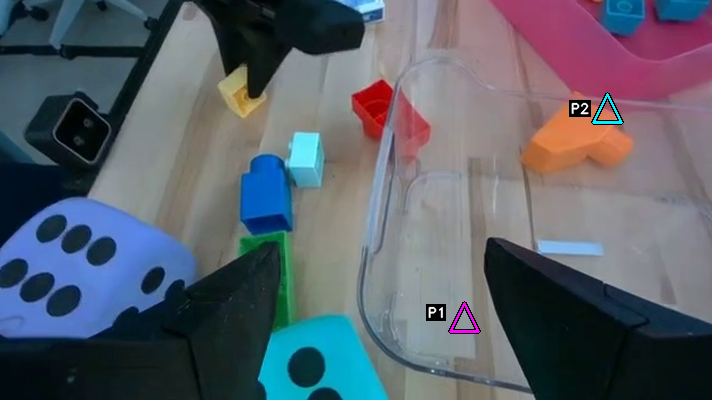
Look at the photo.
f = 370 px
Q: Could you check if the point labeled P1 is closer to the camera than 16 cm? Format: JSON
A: {"estimate": false}
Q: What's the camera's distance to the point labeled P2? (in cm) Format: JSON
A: {"estimate_cm": 26.2}
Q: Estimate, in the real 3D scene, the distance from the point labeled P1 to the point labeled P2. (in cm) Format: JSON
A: {"estimate_cm": 17.9}
